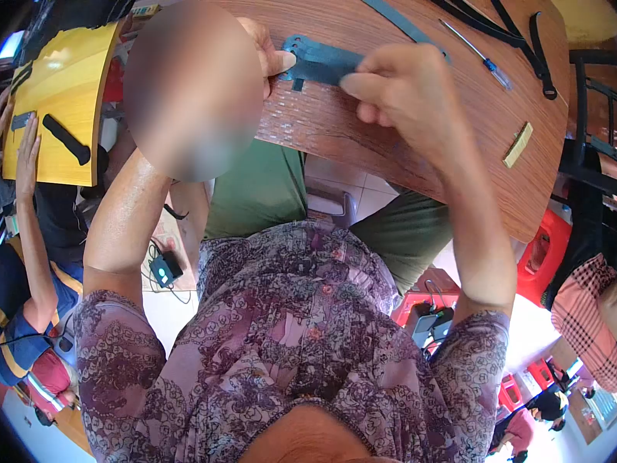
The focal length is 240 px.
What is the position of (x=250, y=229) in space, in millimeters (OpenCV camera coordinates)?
(-86, -3, 348)

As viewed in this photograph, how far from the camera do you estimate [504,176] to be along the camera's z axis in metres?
0.233

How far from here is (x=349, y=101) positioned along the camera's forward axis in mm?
205

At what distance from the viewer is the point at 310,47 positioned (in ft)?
0.591

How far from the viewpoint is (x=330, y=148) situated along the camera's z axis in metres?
0.223

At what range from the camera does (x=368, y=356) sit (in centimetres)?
19.9

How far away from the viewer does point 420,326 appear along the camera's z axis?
1.656 ft

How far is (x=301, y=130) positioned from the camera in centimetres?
21.5

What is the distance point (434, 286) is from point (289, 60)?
56.7 cm

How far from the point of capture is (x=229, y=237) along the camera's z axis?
1.157ft

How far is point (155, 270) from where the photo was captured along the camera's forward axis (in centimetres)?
55.3

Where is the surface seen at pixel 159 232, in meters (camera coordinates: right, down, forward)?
(-0.413, 0.003, 0.567)

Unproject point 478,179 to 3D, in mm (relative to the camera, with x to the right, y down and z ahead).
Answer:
(115, -35, 128)
